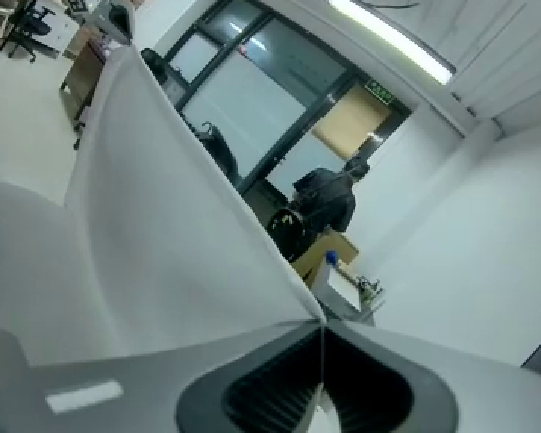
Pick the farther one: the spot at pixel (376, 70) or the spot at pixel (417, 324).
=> The spot at pixel (376, 70)
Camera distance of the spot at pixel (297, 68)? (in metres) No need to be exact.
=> 2.7 metres
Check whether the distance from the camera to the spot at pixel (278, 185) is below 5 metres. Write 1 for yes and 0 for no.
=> 1
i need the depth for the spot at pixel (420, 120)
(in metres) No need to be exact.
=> 2.0 metres
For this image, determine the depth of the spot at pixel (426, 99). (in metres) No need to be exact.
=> 1.9 metres
